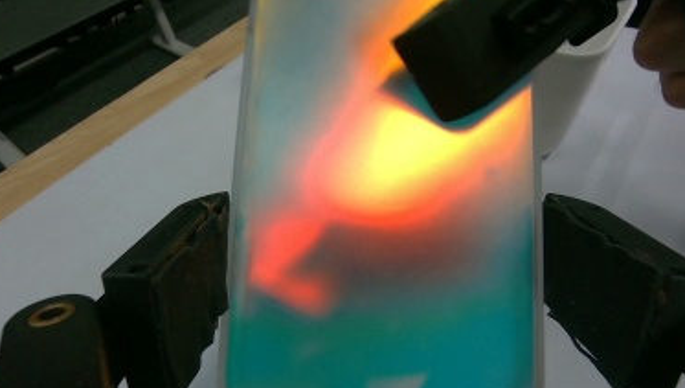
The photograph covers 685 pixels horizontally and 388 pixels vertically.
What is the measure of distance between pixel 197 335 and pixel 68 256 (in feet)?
0.924

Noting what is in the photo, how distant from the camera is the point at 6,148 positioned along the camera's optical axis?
1397 millimetres

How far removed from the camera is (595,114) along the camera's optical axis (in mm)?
334

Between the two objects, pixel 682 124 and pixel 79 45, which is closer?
pixel 682 124

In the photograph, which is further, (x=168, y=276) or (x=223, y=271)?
(x=223, y=271)

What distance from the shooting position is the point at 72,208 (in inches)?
12.98

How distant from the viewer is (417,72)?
90mm

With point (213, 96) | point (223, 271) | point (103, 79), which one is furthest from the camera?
point (103, 79)

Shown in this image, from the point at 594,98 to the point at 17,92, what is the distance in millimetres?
2085

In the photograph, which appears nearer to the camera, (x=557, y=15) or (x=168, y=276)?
(x=168, y=276)

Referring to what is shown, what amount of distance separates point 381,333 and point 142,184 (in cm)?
31.0

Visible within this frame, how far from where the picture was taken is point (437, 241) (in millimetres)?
90

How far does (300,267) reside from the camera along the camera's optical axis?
91 mm

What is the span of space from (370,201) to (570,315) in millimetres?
49

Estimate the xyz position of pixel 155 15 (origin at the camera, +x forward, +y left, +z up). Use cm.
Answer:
(163.4, 75.8, 72.1)

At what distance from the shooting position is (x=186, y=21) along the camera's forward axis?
6.429ft

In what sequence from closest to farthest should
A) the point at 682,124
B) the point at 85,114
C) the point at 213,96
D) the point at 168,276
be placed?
the point at 168,276
the point at 682,124
the point at 213,96
the point at 85,114

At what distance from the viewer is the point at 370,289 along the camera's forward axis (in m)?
0.089

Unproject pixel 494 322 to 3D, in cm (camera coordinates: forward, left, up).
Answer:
(8.7, -3.4, -2.9)

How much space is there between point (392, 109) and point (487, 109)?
0.022 meters

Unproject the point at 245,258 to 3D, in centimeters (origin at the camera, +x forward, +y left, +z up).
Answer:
(9.2, 2.2, -1.5)

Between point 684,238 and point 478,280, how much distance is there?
0.830 ft

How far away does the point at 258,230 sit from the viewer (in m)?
0.092
